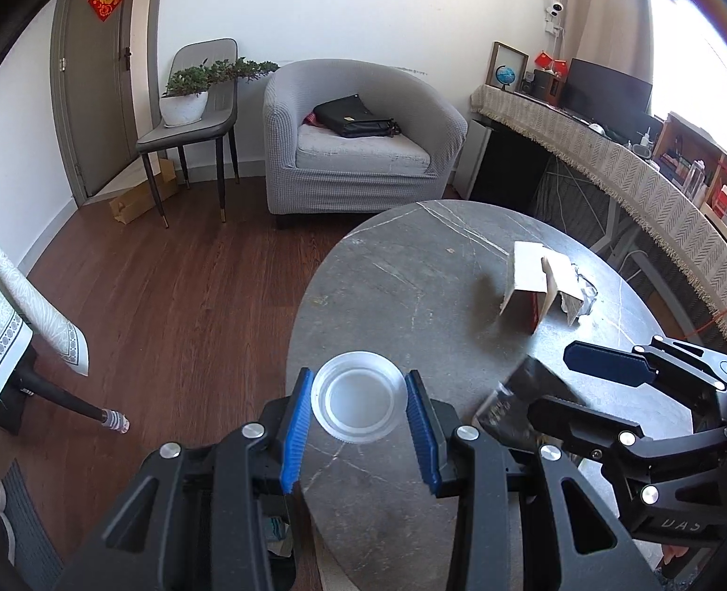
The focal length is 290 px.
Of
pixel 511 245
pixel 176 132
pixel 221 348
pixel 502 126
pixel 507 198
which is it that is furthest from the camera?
pixel 507 198

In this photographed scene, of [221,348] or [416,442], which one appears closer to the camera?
[416,442]

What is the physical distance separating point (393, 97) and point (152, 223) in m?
1.246

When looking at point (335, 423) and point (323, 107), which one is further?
point (323, 107)

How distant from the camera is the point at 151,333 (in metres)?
0.702

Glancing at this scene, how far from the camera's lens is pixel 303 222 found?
3.804 feet

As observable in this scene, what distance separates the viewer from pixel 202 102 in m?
0.847

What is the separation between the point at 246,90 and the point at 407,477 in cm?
153.4

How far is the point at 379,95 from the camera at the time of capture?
1073 mm

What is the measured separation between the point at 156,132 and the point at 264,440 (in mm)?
1331

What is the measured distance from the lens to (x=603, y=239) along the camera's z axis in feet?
2.934

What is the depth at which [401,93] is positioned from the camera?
3.299ft

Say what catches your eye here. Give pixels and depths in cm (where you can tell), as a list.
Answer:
- round grey marble table (408, 284): 22.5 cm
- long sideboard (620, 167)
- black bag (354, 116): 100.6 cm
- potted plant (188, 94): 73.8 cm
- grey chair (192, 129): 81.6 cm
- clear plastic cup (360, 404)

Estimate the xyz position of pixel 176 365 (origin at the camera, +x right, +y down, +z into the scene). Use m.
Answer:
(-0.512, 0.189, 0.653)

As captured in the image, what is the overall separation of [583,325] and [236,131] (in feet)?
5.161

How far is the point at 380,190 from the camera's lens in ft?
3.235

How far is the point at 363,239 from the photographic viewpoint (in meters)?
0.258

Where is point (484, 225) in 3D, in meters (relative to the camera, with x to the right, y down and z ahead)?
(0.143, -0.083, 0.313)
